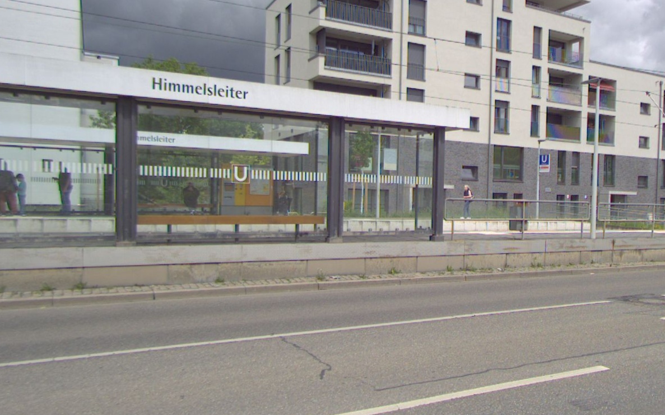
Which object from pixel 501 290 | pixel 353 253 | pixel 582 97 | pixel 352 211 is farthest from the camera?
pixel 582 97

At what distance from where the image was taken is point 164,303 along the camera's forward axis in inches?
344

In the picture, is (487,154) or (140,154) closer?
(140,154)

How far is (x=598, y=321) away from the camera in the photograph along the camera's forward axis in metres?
7.01

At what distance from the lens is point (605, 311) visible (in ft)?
25.0

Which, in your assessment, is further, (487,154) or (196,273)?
(487,154)

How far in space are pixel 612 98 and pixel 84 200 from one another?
44762mm

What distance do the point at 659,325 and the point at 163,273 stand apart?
7.56m

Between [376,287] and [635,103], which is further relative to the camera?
[635,103]

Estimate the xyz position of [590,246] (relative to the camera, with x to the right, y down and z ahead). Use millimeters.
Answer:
(6605, 970, 13355)

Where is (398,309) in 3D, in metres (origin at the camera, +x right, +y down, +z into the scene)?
(0.97, 1.44, 8.04)

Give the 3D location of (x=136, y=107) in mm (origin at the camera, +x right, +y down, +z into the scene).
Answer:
(-3507, -1749, 10738)

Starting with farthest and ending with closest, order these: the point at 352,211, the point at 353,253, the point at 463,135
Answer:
the point at 463,135 → the point at 352,211 → the point at 353,253

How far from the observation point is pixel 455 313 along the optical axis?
7.72 metres

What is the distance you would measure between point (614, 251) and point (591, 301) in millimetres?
6162

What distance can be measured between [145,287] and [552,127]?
126 feet

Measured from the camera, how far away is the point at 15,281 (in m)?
8.83

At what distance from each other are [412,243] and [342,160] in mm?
2189

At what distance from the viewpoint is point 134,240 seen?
9631 millimetres

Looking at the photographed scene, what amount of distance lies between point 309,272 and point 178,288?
92.1 inches

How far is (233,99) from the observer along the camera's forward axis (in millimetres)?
9776

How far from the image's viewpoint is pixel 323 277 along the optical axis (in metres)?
10.4

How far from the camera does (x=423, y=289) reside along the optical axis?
10.2m
